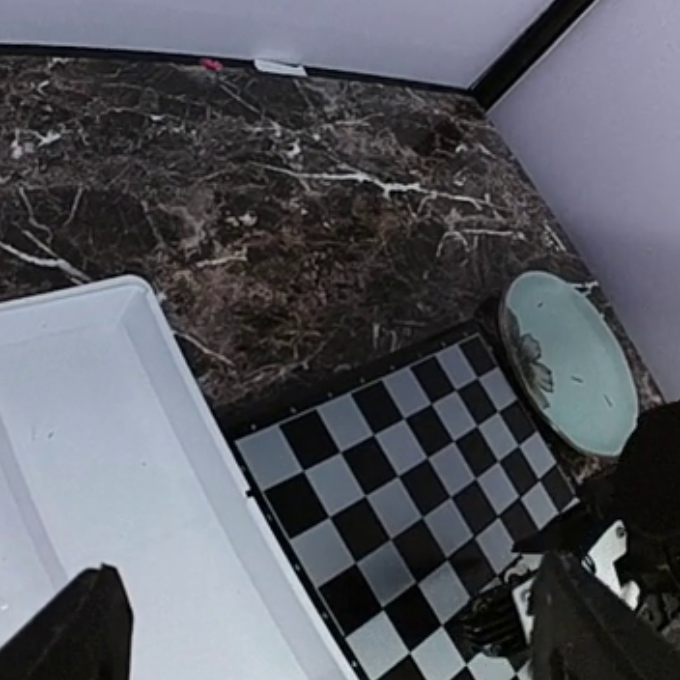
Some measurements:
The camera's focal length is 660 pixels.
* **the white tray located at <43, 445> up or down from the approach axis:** down
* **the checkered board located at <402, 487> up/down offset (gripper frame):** 217 mm down
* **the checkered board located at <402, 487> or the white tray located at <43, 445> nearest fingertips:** white tray
